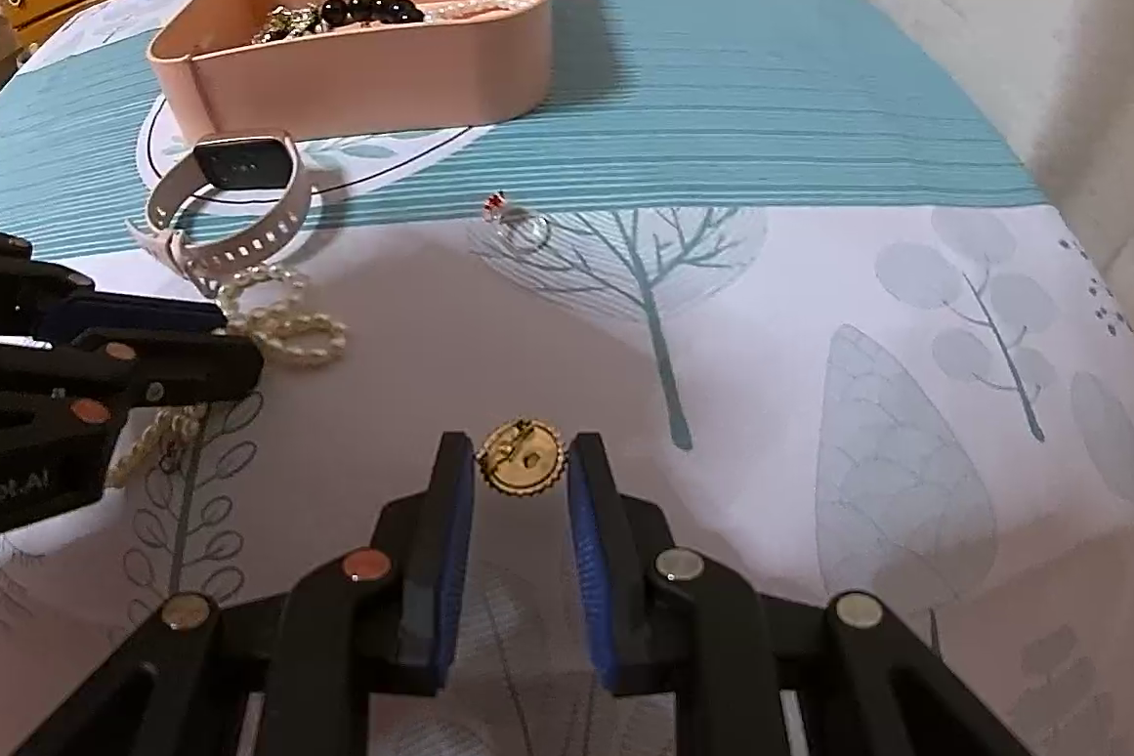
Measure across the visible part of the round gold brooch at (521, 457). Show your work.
True span ≈ 1.7 cm
Edges: (507, 423), (537, 494)
Span in pixels = sqrt((537 - 507)^2 + (494 - 423)^2) = 77 px
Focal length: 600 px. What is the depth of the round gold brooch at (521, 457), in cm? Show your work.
Distance = focal length * true span / span in pixels = 600 * 1.7 / 77 = 13.2 cm
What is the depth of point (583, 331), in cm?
16.4
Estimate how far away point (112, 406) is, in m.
0.098
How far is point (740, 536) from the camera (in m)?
0.125
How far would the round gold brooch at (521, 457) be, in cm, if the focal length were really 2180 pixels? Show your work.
Distance = focal length * true span / span in pixels = 2180 * 1.7 / 77 = 48.1 cm
